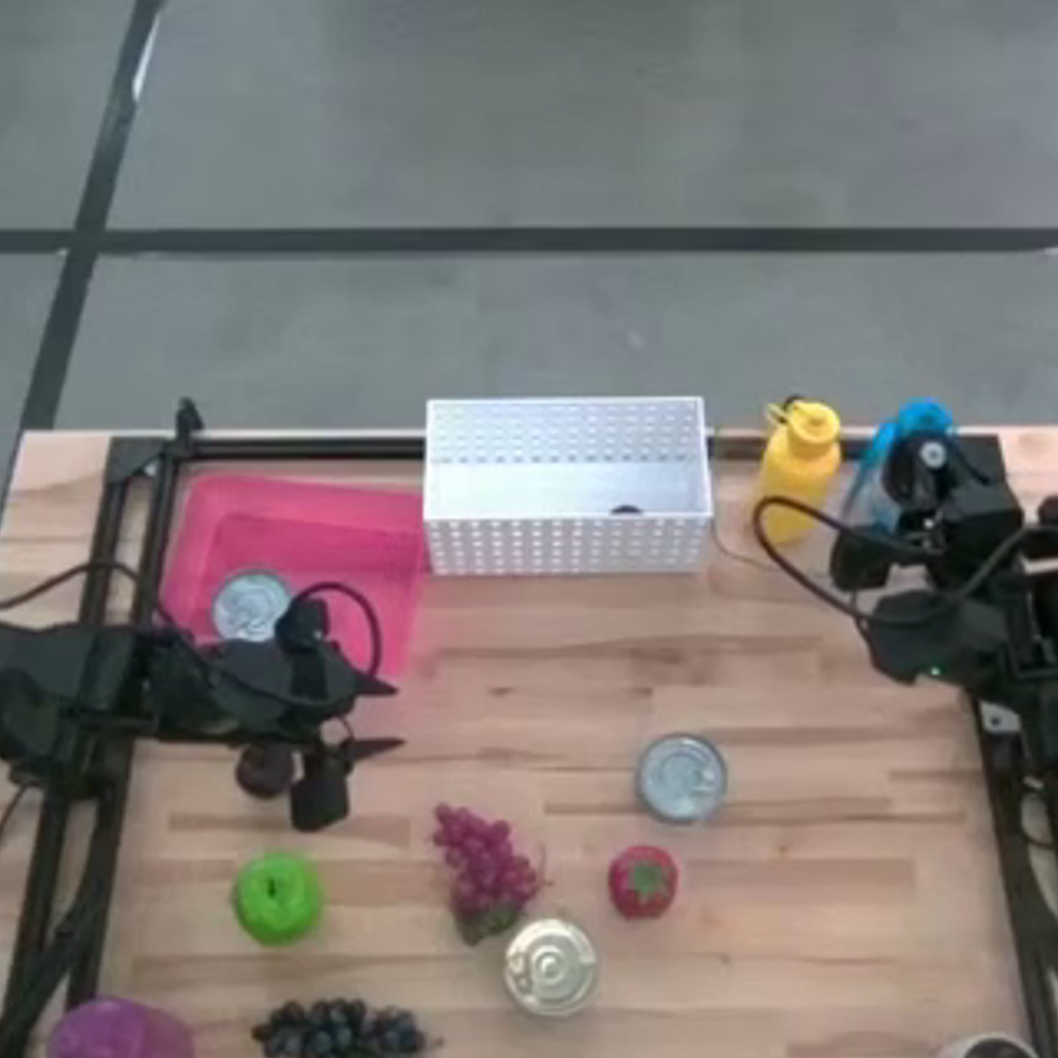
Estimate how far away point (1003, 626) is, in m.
0.712
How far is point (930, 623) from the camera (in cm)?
69.5
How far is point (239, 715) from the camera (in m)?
0.724
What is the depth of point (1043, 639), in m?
0.710
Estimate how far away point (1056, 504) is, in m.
0.776
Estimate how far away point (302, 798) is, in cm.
82.9
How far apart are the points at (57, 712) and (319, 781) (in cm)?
19.6
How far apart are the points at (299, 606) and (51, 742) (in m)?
0.244
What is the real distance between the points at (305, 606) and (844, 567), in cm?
43.3
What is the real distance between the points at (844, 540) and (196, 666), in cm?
47.8
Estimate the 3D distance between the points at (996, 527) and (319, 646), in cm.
49.9
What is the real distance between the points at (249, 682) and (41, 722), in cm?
26.6
